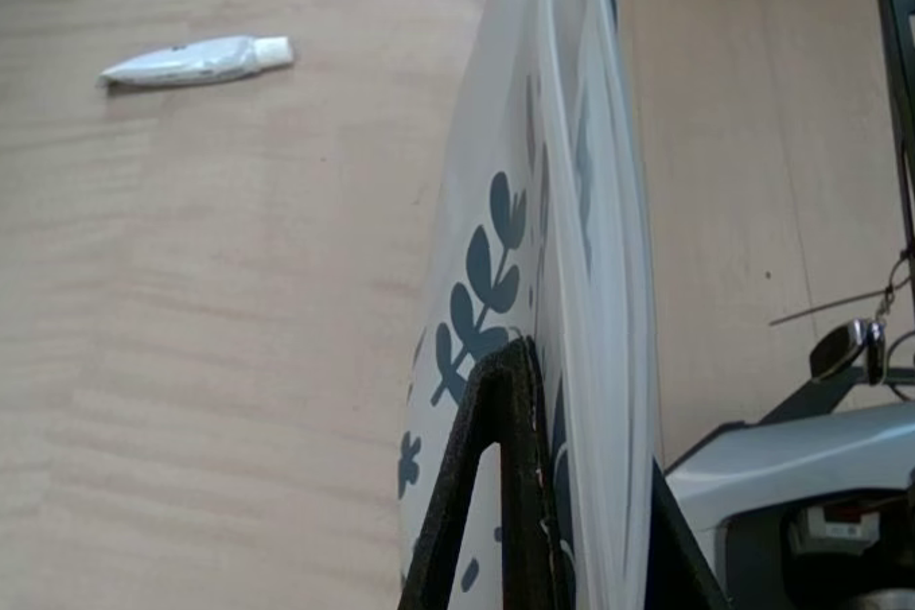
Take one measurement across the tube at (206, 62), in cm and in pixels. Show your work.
Real span ≈ 7.6 cm
Edge pixels: (100, 80), (292, 48)
Span in the image = sqrt((292 - 100)^2 + (80 - 48)^2) = 195 px
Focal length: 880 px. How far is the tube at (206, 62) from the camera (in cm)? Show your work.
Depth = focal length * real span / span in the image = 880 * 7.6 / 195 = 34.3 cm
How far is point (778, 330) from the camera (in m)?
1.115
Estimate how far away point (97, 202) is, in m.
0.308
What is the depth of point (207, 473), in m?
0.256
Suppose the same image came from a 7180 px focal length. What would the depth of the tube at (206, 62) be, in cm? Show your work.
Depth = focal length * real span / span in the image = 7180 * 7.6 / 195 = 279.8 cm
